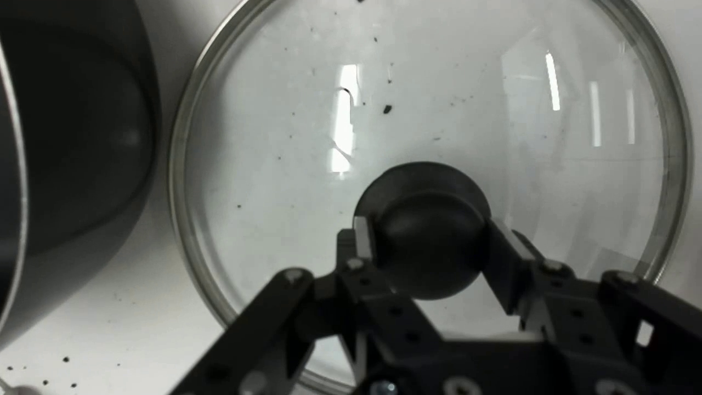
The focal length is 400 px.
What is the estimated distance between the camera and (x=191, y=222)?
23.4 cm

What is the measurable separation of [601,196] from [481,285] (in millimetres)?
78

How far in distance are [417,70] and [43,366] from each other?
317 mm

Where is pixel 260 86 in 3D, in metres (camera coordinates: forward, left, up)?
(0.207, 0.047, 0.058)

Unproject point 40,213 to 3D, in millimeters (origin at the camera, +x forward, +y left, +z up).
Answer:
(127, 98, -5)

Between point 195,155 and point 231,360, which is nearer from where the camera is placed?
point 231,360

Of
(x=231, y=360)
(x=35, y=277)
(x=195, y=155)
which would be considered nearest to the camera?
(x=231, y=360)

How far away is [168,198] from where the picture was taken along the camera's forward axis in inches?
9.22

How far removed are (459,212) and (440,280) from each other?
2.7cm

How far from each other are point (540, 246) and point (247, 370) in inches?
7.31

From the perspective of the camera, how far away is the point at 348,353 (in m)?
0.123

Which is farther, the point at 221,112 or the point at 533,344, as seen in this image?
the point at 221,112

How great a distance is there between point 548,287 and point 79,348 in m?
0.300

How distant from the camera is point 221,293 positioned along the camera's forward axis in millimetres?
245

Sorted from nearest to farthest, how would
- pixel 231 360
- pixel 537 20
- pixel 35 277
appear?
pixel 231 360, pixel 35 277, pixel 537 20

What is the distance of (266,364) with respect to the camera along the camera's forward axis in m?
0.088

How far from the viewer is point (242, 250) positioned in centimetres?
23.8

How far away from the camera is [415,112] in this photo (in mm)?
205

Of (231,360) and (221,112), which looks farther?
(221,112)

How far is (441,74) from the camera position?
19.8 cm

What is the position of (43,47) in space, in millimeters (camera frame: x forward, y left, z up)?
(127, 98, 48)

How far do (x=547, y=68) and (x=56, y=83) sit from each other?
0.202 metres

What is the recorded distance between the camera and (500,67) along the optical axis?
19.5cm
